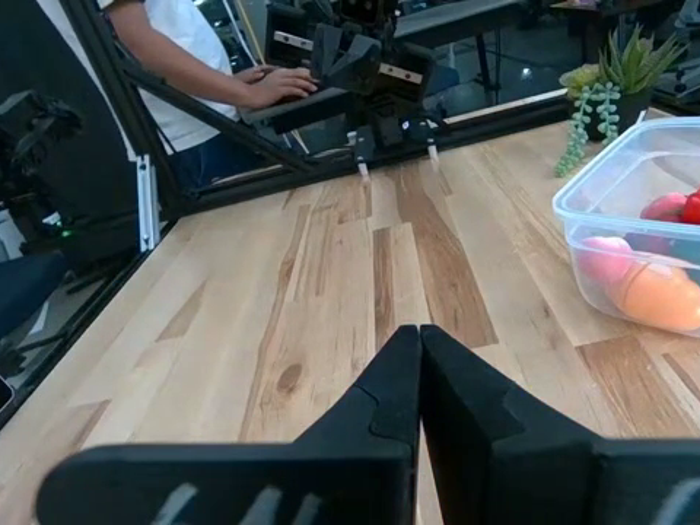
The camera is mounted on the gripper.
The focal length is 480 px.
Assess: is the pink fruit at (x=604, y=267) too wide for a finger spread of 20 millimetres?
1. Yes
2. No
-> 1. Yes
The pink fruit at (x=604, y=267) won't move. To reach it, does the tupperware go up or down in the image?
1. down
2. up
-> 1. down
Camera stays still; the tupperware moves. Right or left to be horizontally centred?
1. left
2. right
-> 1. left
